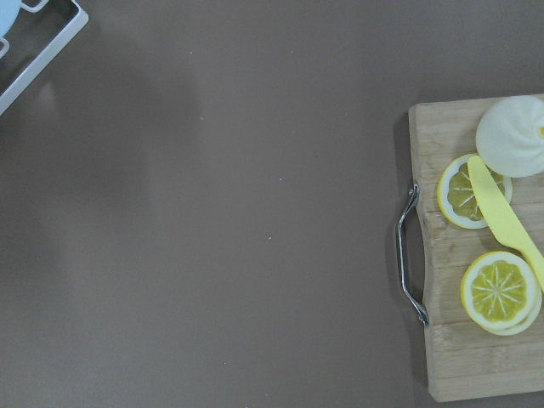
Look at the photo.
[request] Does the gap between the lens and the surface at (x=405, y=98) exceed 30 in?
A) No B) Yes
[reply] A)
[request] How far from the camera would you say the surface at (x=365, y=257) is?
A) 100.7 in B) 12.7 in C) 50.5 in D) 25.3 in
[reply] B)
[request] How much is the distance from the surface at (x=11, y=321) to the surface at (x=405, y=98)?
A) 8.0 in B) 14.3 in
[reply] B)
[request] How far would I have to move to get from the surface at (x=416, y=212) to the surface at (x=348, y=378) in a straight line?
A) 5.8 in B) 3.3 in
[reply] A)
